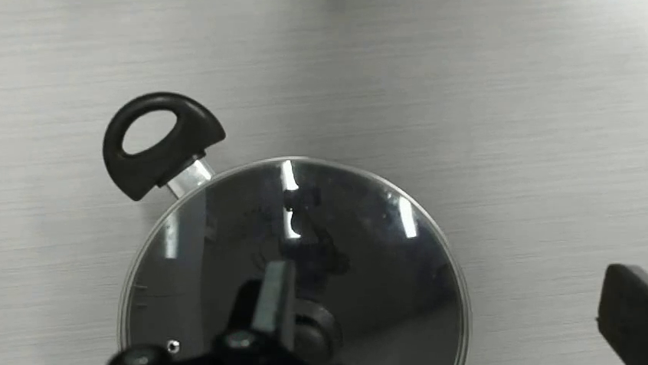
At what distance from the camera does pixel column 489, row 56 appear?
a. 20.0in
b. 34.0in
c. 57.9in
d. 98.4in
a
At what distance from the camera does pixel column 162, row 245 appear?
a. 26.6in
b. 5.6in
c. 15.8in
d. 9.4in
c
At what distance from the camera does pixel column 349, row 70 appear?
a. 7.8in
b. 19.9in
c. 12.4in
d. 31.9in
b
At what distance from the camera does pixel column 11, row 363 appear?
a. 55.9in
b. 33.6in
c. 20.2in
c
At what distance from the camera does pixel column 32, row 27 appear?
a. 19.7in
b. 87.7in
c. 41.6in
a
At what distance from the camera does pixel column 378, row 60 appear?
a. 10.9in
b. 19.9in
b
